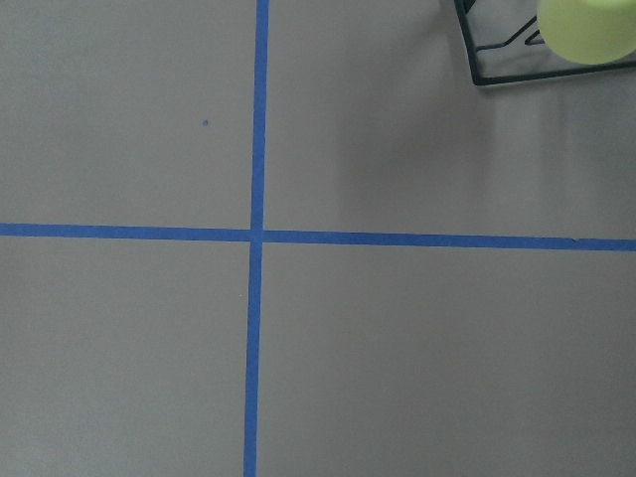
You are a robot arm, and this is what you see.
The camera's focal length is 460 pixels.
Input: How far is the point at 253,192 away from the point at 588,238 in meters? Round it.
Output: about 0.29 m
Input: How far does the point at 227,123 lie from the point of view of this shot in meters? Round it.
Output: about 0.38 m
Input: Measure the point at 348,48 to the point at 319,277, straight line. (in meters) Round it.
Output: about 0.19 m
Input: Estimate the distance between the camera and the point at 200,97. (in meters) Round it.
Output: about 0.38 m
